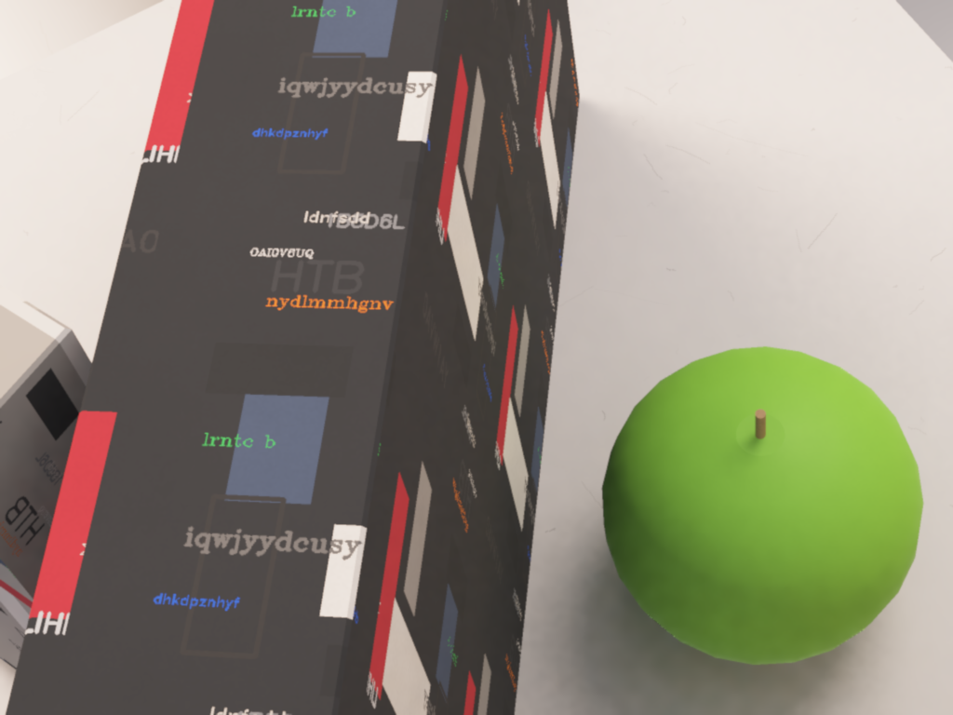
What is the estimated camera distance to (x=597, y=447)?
0.539m

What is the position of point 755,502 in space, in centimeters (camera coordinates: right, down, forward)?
(6.5, 3.4, 44.4)

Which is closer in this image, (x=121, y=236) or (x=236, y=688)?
(x=236, y=688)

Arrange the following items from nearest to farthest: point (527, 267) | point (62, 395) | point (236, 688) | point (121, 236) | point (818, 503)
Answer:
point (236, 688) < point (62, 395) < point (818, 503) < point (527, 267) < point (121, 236)

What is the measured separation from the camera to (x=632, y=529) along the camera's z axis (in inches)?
18.19

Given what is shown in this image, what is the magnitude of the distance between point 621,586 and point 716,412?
0.258 feet

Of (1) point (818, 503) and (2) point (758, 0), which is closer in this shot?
(1) point (818, 503)

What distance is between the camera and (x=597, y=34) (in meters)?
0.616

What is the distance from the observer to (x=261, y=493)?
32.4cm

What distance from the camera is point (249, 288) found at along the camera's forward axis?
13.63 inches

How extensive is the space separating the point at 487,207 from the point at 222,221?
0.301ft

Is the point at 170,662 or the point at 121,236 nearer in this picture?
the point at 170,662

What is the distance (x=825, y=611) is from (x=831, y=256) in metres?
0.144

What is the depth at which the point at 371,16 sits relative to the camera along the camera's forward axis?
0.376 metres

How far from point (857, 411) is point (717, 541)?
0.048m

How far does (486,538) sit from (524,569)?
2.68 inches

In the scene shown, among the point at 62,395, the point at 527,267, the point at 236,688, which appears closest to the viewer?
the point at 236,688

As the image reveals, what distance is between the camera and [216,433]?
331mm

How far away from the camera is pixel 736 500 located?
0.445 m

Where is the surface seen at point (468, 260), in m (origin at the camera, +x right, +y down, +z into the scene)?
(-0.002, -0.021, 0.409)

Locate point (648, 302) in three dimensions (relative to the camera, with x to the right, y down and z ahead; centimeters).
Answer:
(5.1, -1.6, 56.1)

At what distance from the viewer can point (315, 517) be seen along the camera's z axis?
1.051 ft

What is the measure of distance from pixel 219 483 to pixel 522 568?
0.192 m
